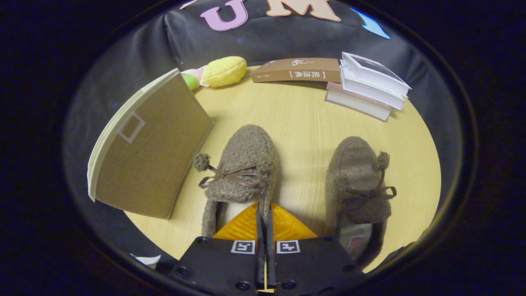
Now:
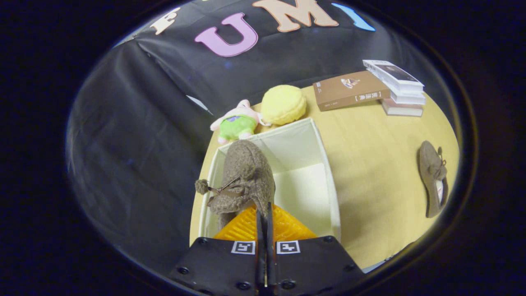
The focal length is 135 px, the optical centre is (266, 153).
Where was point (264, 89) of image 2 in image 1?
hidden
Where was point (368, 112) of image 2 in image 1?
[301, 92]
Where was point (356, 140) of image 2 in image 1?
[256, 113]
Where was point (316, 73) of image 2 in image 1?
[291, 57]
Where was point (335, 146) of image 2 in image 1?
[231, 113]
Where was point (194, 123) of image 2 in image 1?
hidden
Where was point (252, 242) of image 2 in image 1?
on the gripper
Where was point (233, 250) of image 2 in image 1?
on the gripper
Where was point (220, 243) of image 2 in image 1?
on the gripper
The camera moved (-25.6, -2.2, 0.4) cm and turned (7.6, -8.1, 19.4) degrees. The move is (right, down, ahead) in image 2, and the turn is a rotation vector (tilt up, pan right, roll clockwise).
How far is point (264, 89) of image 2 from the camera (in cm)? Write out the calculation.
Same point in image 1: hidden, so can't triangulate
Depth by eye ≈ 72.4 cm
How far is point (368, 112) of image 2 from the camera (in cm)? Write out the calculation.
Same point in image 1: (301, 92)
Lens distortion: too large to triangulate
Depth by eye ≈ 32.3 cm
